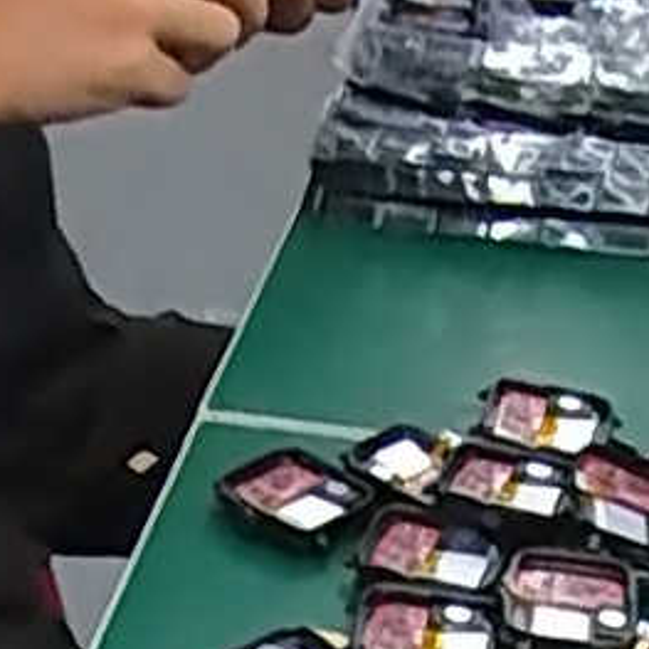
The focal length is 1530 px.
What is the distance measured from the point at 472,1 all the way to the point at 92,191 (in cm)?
40.7

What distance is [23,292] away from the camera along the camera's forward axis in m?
0.83

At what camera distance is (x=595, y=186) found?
681 mm

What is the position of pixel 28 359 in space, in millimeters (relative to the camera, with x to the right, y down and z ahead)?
(-156, 19, 812)

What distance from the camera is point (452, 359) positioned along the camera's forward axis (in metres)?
0.60

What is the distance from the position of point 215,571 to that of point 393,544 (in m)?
0.06

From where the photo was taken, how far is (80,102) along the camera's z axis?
63.8 centimetres

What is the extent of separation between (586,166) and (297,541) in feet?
0.94

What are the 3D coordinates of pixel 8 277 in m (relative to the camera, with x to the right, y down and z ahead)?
(-0.168, -0.024, 0.823)

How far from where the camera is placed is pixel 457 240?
70.2 cm

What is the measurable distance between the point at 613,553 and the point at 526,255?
28.3 cm

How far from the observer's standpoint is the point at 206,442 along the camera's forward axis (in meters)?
0.52

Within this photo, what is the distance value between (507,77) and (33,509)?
34.5cm

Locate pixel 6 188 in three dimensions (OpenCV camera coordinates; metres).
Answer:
(-0.170, -0.072, 0.831)

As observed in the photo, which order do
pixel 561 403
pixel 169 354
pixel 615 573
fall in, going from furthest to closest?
pixel 169 354, pixel 561 403, pixel 615 573

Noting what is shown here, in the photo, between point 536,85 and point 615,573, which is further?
point 536,85

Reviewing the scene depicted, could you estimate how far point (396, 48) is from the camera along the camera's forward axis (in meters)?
0.69

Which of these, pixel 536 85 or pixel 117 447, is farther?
pixel 117 447

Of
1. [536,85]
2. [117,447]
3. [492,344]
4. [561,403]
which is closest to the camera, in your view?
[561,403]

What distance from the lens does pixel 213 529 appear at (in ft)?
1.56

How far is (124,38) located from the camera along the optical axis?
62.5cm

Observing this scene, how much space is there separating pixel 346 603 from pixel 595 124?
1.025 feet

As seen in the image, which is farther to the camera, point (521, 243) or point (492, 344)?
point (521, 243)
